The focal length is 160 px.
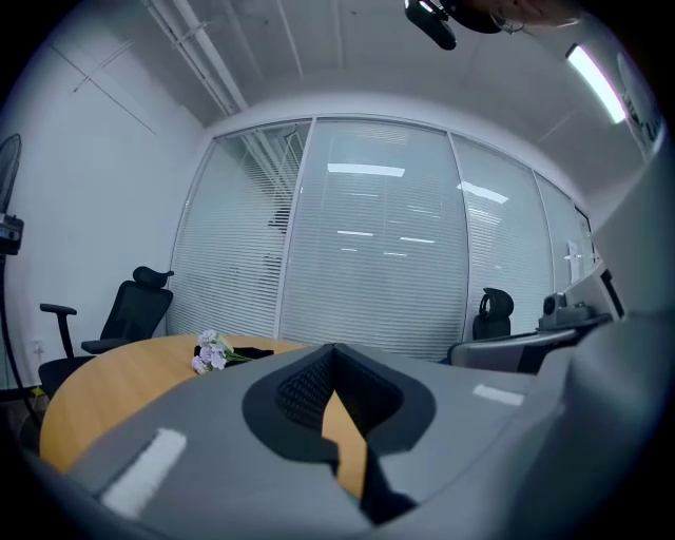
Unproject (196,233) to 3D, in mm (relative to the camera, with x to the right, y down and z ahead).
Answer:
(-1097, -265, 1034)

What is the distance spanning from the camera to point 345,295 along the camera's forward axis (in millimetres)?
865

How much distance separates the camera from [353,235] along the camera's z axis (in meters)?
0.905

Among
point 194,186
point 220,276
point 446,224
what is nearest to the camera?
point 446,224

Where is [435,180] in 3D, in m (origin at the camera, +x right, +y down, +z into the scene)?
(0.698, -0.588, 0.900)

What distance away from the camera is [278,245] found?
932 millimetres

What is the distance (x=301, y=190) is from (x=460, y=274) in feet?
3.723

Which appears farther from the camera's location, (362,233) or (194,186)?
(194,186)

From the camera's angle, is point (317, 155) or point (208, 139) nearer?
point (317, 155)

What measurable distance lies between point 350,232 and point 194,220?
1287 mm

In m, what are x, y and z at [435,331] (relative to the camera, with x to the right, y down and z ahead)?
(0.585, 0.375, 0.781)

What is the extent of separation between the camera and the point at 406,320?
811 millimetres

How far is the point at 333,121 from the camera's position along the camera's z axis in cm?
104.7

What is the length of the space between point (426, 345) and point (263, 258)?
43.20 inches

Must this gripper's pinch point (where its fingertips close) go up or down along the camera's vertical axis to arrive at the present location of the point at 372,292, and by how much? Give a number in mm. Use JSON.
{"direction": "down", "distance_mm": 91}

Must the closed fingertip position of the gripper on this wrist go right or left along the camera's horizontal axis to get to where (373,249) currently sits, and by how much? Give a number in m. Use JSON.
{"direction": "right", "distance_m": 0.225}

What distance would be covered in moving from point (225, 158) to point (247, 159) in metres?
0.296

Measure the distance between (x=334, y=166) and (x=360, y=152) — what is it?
0.220 meters

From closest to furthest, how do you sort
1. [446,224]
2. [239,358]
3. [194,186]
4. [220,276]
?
[239,358], [446,224], [220,276], [194,186]

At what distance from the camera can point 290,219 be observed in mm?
932

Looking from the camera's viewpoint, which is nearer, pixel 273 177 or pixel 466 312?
pixel 466 312

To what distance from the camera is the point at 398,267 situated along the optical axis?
85.7cm

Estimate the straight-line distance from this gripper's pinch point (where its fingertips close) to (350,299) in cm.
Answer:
76.6

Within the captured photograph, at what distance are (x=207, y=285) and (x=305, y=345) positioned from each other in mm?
813

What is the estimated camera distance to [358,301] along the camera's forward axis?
85.5 cm

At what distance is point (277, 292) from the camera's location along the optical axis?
88.2 cm

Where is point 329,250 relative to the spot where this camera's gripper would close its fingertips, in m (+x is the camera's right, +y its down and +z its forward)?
(-0.028, -0.146, 0.798)
